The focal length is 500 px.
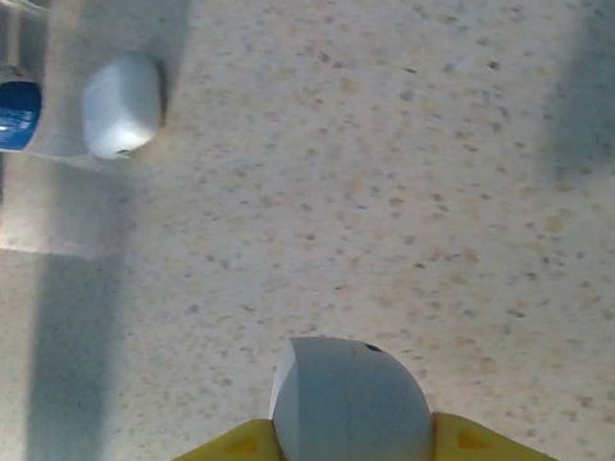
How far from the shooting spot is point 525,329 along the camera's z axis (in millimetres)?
120

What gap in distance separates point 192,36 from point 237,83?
4.5 centimetres

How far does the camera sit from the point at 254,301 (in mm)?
200

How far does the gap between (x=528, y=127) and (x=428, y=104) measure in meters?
0.032

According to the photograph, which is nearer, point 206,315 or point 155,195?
point 206,315

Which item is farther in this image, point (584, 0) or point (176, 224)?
point (176, 224)

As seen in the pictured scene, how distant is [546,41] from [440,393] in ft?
0.317

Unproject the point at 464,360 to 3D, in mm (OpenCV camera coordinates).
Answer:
(43, 36, 132)

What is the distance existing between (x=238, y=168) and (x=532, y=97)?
0.122m

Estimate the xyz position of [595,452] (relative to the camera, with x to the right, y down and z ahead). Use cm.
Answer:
(6.6, 5.1, 10.7)

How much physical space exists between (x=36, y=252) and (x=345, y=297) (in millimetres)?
316

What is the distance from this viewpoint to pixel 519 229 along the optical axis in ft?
0.404

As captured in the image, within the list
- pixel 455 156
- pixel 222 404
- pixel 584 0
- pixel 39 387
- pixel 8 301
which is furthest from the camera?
pixel 8 301

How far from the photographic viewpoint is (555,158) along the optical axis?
11.8cm

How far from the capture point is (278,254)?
7.50 inches

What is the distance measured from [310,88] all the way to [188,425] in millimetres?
160

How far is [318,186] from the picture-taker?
0.579ft

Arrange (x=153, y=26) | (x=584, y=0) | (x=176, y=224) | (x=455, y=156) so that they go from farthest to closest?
(x=153, y=26)
(x=176, y=224)
(x=455, y=156)
(x=584, y=0)

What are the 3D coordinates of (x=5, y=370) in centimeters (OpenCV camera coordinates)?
(-26.3, 12.3, 45.1)

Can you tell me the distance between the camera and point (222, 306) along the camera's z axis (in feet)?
0.709

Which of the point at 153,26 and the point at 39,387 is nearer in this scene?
the point at 153,26

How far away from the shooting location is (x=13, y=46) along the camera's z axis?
44.4cm

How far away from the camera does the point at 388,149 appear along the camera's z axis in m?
0.155
